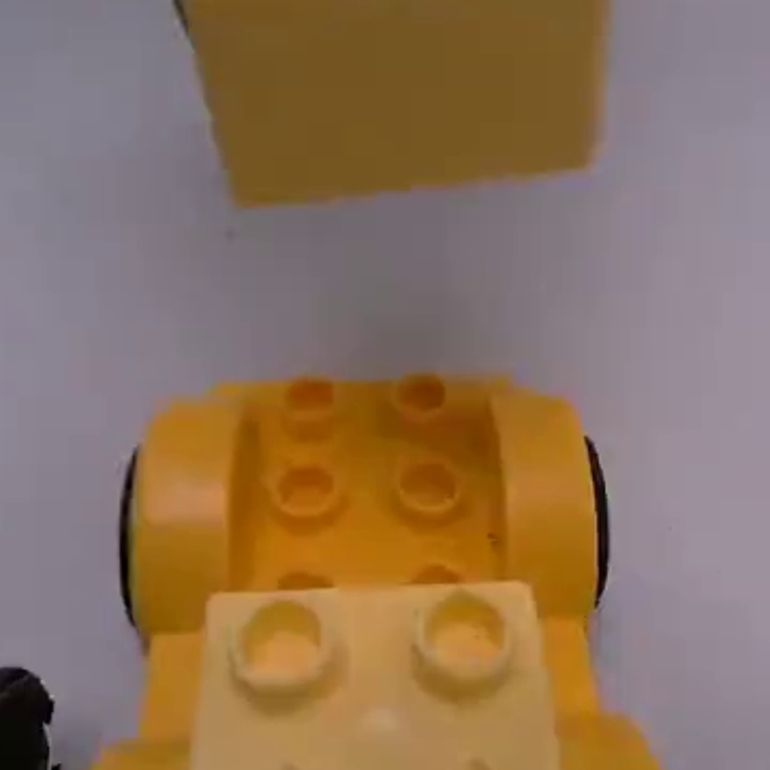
How far away is the yellow toy car at [366, 561] from the hand's fingertips? (Unit: cm) -> About 2.2cm.
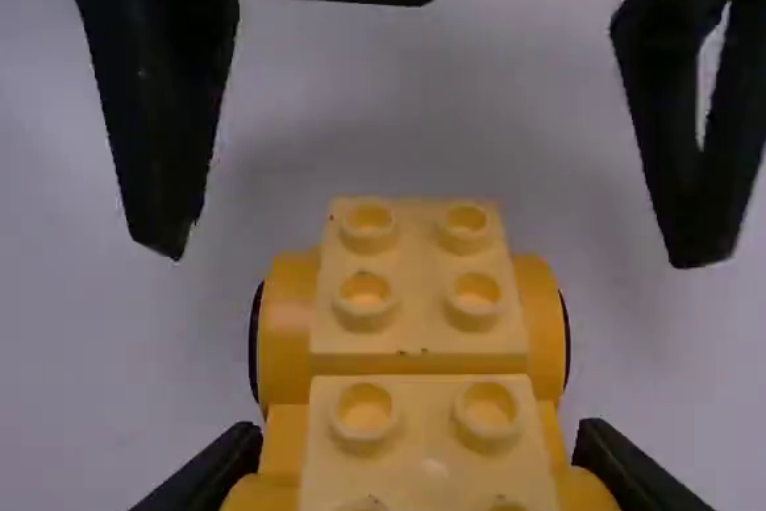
How far away is the pale yellow block at [399, 480] from the hand's fingertips? (Unit: cm) -> About 2.7cm.
